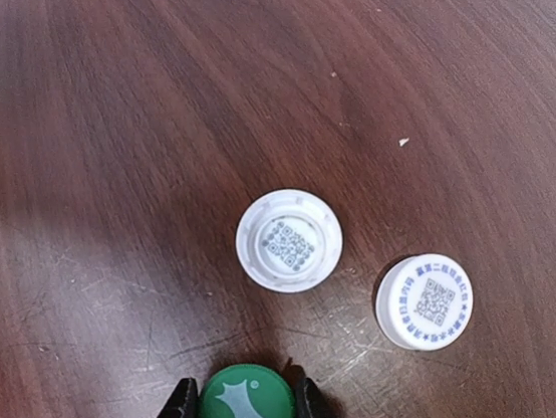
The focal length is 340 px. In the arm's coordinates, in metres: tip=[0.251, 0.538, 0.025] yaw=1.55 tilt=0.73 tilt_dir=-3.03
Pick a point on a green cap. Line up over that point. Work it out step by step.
Green cap: pixel (247, 404)
Going straight down, the gripper lands at: (245, 396)
Offset right in the image ≈ 0.002 m
Offset up in the image ≈ 0.000 m
Image right, in the arm's axes = (cos(yaw), sin(yaw)) = (cos(1.55), sin(1.55)) = (0.021, 1.000)
Image up, in the arm's axes = (-sin(yaw), cos(yaw)) = (-1.000, 0.021)
Move = offset right * image right + offset up * image up = 0.002 * (0.021, 1.000) + 0.000 * (-1.000, 0.021) = (0.000, 0.002) m
Target = tip + move = (0.251, 0.538) + (0.000, 0.002) = (0.251, 0.540) m
Length of the move = sqrt(0.000^2 + 0.002^2) = 0.002 m
Lined up before the move (within 0.02 m)? 0.002 < 0.02, so yes
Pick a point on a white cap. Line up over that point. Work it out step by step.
White cap: pixel (289, 233)
Going straight down, the gripper lands at: (245, 396)
Offset right in the image ≈ 0.015 m
Offset up in the image ≈ 0.049 m
Image right, in the arm's axes = (cos(yaw), sin(yaw)) = (cos(1.55), sin(1.55)) = (0.021, 1.000)
Image up, in the arm's axes = (-sin(yaw), cos(yaw)) = (-1.000, 0.021)
Move = offset right * image right + offset up * image up = 0.015 * (0.021, 1.000) + 0.049 * (-1.000, 0.021) = (-0.049, 0.016) m
Target = tip + move = (0.251, 0.538) + (-0.049, 0.016) = (0.202, 0.554) m
Length of the move = sqrt((-0.049)^2 + 0.016^2) = 0.052 m
Lined up before the move (within 0.02 m)? 0.052 >= 0.02, so no
